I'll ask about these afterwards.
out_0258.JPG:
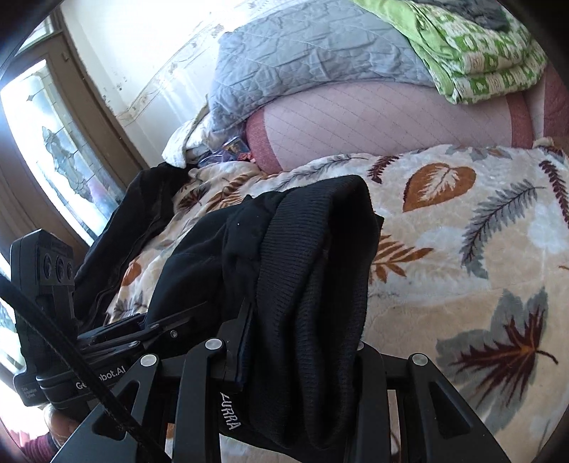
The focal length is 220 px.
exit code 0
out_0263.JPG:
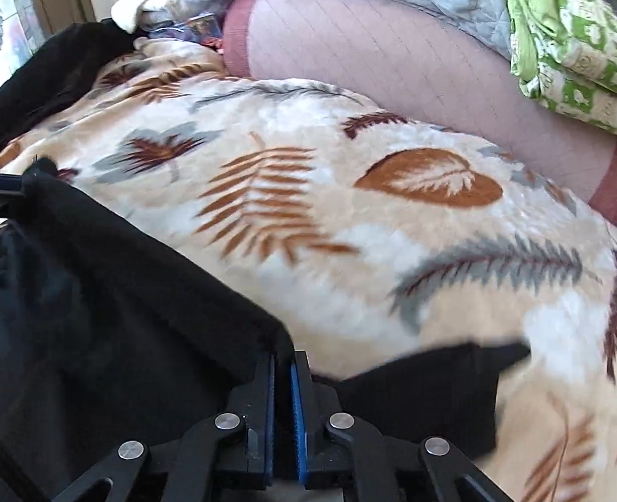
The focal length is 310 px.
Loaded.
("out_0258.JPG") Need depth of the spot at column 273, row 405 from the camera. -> About 7.9 cm
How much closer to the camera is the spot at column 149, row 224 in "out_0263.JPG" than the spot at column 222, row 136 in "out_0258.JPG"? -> 32.0 cm
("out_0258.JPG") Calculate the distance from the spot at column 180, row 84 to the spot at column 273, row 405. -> About 112.2 cm
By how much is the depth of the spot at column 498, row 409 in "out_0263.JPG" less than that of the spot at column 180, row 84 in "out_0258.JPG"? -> 55.6 cm
